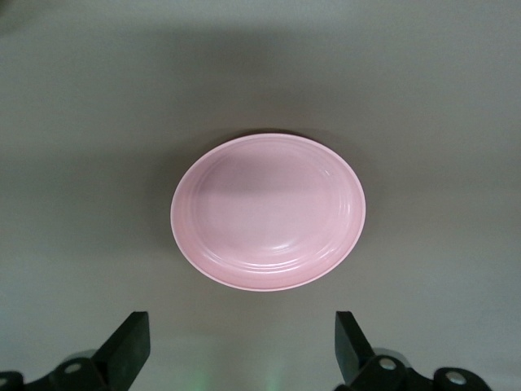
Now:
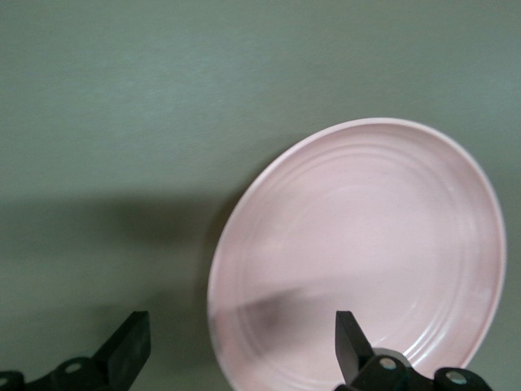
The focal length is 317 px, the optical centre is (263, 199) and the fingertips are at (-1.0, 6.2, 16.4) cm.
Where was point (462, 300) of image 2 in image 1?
[347, 228]
